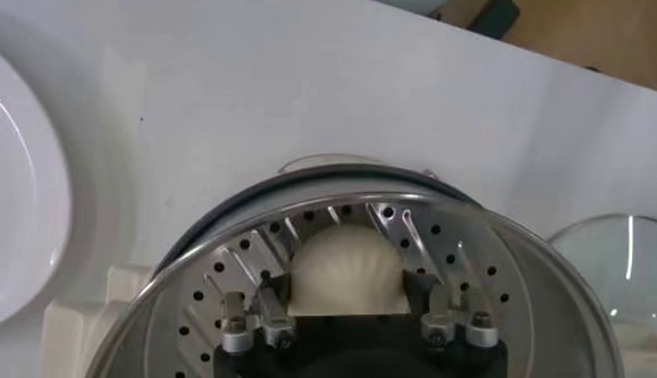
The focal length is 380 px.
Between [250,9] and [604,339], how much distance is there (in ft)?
1.195

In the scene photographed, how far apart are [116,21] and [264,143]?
0.550ft

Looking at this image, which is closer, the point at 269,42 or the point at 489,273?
the point at 489,273

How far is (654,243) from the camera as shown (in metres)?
0.424

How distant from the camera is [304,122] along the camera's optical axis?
14.69 inches

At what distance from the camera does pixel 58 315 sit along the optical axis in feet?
0.638

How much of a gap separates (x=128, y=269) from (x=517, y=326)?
279 millimetres

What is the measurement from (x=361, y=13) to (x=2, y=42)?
0.319m

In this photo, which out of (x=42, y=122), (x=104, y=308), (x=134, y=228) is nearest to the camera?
(x=104, y=308)

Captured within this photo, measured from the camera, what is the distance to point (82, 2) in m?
0.337

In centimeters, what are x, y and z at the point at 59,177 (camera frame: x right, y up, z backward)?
(-24.3, 1.0, -34.3)

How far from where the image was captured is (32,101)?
327mm

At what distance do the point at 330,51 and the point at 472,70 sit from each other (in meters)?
0.143

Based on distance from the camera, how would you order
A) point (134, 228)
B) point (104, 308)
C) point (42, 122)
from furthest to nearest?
1. point (134, 228)
2. point (42, 122)
3. point (104, 308)

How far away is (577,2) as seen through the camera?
1.059 metres

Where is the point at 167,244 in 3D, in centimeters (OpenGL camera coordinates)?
(-16.7, -5.8, -38.9)

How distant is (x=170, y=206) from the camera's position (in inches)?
15.01

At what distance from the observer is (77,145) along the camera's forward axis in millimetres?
362

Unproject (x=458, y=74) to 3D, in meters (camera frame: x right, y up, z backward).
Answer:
(0.131, 0.114, -0.373)

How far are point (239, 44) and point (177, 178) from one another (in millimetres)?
143

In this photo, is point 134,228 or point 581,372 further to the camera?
point 134,228

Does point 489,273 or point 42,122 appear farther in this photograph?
point 42,122

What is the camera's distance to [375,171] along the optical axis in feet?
0.739
